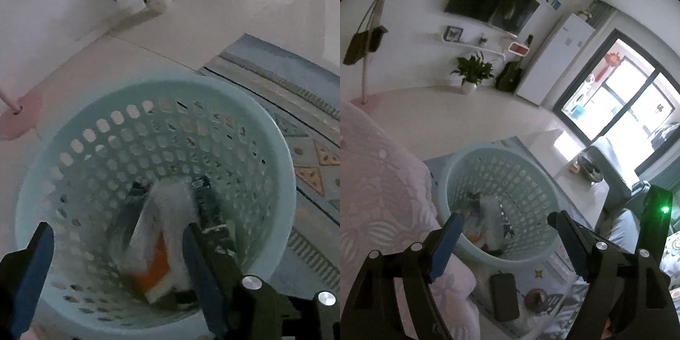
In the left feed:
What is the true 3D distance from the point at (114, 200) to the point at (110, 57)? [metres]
approximately 1.378 m

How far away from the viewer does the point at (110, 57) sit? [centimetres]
approximately 149.8 cm

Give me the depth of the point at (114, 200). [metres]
approximately 0.349 m

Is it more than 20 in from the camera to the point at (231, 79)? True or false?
true

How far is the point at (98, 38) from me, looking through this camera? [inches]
approximately 66.6 in

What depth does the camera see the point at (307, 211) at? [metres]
approximately 0.401 m

